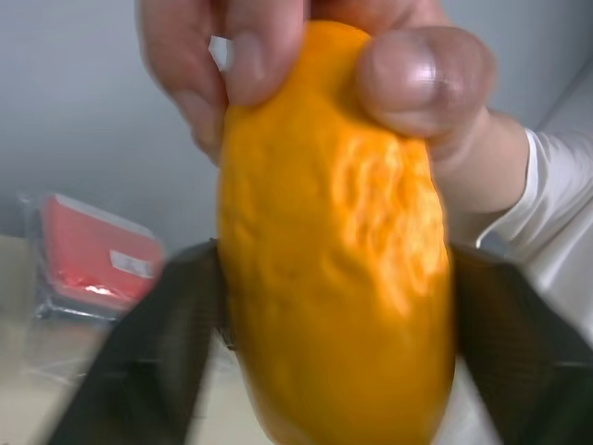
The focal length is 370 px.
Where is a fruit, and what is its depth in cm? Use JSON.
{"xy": [332, 247], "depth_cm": 6.9}
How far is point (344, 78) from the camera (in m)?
0.079
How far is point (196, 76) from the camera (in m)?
0.100
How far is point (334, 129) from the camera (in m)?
0.074
